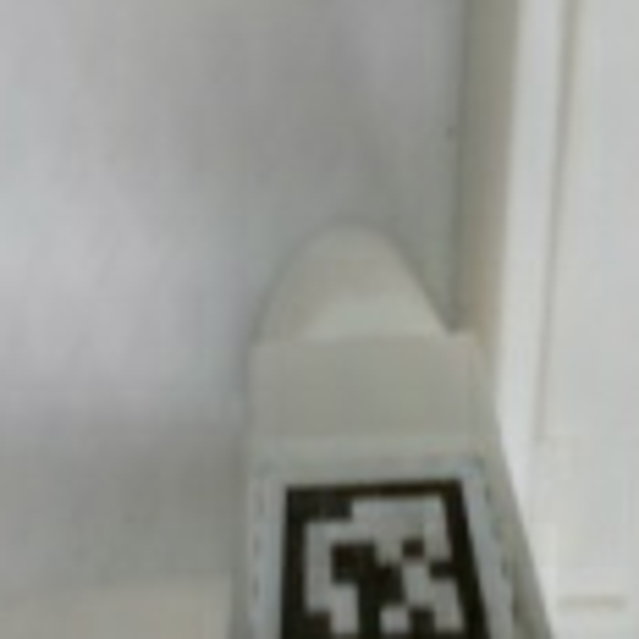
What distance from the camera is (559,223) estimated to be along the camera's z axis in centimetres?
12.4

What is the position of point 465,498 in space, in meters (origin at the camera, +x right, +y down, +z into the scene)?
(0.015, 0.010, 0.087)

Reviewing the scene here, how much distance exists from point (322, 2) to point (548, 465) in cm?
5.4

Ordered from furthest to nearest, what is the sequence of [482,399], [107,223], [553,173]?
1. [107,223]
2. [553,173]
3. [482,399]

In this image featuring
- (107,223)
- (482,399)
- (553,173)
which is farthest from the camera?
(107,223)

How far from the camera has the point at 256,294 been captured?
148 mm

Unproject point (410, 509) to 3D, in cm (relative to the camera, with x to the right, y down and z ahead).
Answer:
(0.9, 1.1, 8.6)

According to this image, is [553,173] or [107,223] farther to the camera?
[107,223]

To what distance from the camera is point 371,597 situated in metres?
0.08

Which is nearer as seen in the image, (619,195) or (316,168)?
(619,195)

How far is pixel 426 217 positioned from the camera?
5.86 inches

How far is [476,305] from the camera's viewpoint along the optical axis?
0.14 meters

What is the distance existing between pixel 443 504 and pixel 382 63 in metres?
0.07

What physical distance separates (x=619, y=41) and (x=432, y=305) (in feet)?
0.14

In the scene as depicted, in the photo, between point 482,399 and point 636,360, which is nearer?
point 482,399

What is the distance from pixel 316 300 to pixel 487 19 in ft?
0.12

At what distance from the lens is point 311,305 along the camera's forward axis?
0.15 metres

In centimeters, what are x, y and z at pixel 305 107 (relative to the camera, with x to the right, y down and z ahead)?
(-0.2, -1.9, 14.4)

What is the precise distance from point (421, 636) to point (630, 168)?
0.218 feet

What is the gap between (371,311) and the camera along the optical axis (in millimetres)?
147

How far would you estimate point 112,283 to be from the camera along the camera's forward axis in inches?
5.69

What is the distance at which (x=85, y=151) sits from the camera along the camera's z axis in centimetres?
14.1

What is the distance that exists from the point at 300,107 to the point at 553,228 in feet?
0.14
